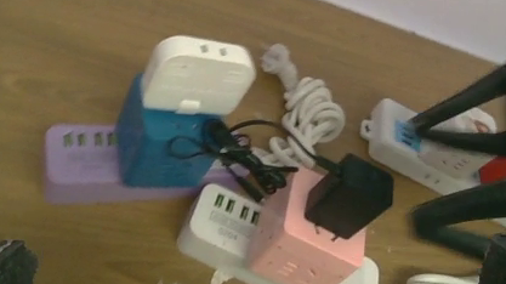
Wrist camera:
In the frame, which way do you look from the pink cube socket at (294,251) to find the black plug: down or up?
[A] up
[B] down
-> A
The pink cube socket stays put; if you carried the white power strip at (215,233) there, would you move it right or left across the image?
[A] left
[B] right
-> B
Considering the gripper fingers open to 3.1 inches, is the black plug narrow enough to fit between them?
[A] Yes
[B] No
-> A
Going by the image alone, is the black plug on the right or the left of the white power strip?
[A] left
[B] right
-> B
